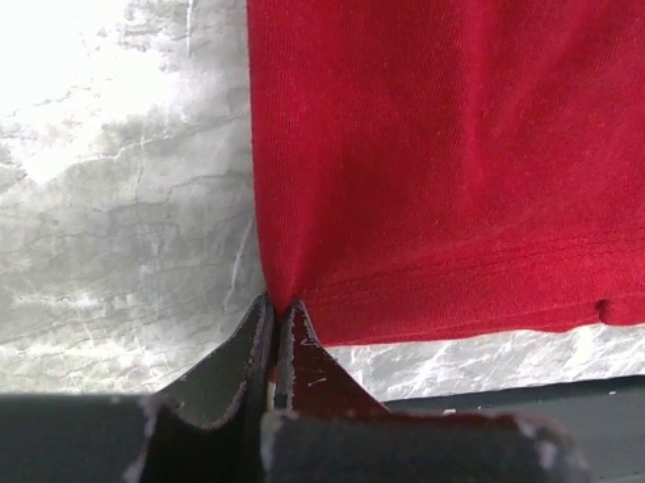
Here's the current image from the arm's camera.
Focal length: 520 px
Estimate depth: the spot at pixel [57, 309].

13.5 cm

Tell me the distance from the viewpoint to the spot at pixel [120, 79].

10.9 cm

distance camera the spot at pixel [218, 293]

14.6 cm

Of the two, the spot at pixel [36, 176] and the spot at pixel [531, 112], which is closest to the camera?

the spot at pixel [36, 176]

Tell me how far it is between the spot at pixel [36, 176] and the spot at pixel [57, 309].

3.9 cm

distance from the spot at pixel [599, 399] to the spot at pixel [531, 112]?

15.2 cm

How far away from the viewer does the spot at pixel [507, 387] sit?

20.6 cm

